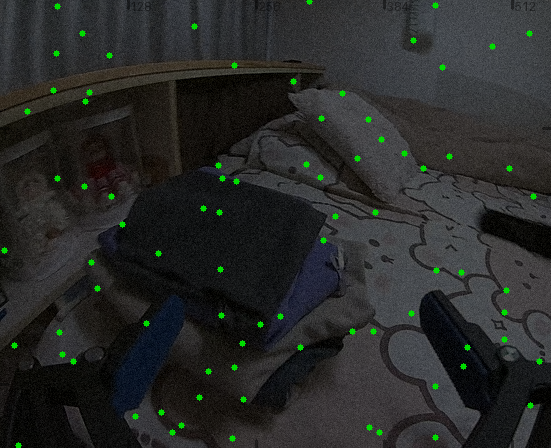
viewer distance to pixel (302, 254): 10.7 inches
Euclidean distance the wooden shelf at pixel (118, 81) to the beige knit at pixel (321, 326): 17.1 inches
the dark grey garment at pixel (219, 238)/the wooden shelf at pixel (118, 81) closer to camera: the dark grey garment
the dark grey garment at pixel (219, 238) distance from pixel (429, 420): 12.1 inches
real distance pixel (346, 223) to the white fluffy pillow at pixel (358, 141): 8.8 inches
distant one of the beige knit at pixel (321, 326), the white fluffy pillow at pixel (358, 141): the white fluffy pillow
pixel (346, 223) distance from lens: 24.0 inches
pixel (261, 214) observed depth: 12.2 inches
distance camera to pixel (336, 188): 28.2 inches
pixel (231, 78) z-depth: 26.8 inches
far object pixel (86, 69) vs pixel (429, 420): pixel (86, 69)
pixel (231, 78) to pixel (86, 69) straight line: 15.8 inches
